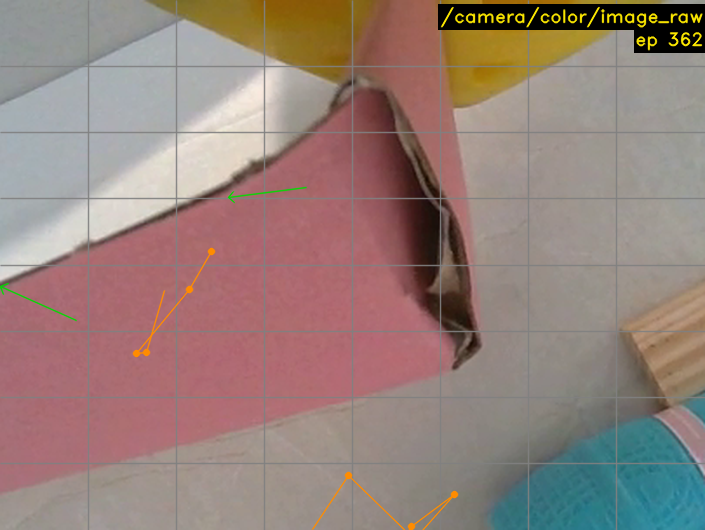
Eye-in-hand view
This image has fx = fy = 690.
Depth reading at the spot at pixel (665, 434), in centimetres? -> 19.0 centimeters
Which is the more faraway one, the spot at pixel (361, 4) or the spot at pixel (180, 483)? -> the spot at pixel (180, 483)
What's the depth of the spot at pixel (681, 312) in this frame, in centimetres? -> 20.9 centimeters
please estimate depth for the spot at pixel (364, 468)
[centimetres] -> 23.6 centimeters
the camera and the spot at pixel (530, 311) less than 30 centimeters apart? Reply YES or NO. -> YES
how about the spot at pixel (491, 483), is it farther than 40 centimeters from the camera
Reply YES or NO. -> NO
